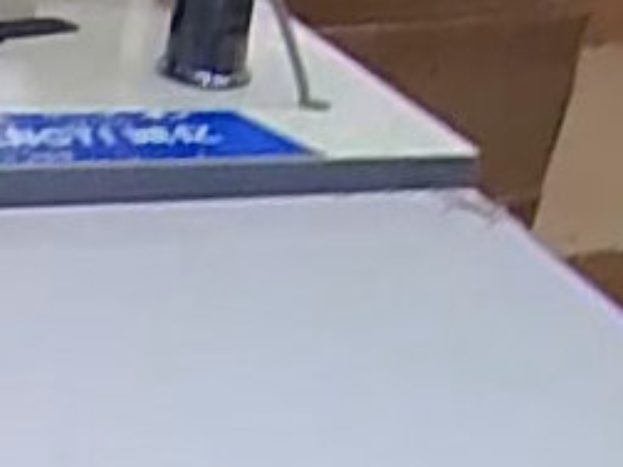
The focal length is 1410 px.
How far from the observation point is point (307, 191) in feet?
2.60

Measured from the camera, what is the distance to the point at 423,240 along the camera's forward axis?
0.79m

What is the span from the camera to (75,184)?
2.391ft

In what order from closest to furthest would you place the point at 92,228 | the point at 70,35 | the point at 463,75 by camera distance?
the point at 92,228 < the point at 70,35 < the point at 463,75

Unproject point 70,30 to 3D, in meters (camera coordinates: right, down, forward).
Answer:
(-0.166, -0.140, 0.964)

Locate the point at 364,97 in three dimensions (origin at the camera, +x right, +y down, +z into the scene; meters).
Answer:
(0.034, -0.088, 0.921)

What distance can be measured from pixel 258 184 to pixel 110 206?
0.09 metres

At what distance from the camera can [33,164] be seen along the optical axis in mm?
754

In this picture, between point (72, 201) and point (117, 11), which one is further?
point (117, 11)

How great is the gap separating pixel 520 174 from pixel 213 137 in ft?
3.58

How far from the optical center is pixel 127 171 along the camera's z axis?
0.75m

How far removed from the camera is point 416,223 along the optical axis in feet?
2.62

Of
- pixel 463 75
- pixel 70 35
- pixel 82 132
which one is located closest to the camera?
pixel 82 132

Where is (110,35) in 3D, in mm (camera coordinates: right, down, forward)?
(-140, -138, 976)

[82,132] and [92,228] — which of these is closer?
[92,228]

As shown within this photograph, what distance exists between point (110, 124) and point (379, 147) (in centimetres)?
16.1

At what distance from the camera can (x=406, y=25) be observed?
1631 millimetres

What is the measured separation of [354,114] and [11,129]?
9.26 inches

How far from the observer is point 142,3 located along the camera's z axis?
1038mm

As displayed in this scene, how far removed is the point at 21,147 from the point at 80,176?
2.04 inches

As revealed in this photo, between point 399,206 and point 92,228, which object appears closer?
point 92,228

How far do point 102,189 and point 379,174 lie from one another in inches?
6.78

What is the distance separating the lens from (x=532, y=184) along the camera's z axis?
6.241 feet
